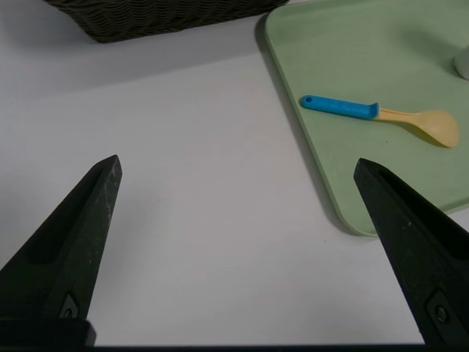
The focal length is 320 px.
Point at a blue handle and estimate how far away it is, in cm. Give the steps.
Location: (316, 103)
Edges: (300, 102), (379, 112)
Span in pixels = √((379 - 300)² + (112 - 102)²) = 80 px
Physical span ≈ 8.0 cm
Depth = focal length × physical span / span in pixels = 320 × 8.0 / 80 = 32.0 cm
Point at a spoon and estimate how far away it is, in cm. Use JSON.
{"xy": [434, 121], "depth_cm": 33.0}
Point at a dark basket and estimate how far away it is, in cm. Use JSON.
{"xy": [114, 20], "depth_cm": 29.4}
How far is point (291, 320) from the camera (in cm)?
27.0
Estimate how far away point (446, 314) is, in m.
0.075
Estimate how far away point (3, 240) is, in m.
0.267
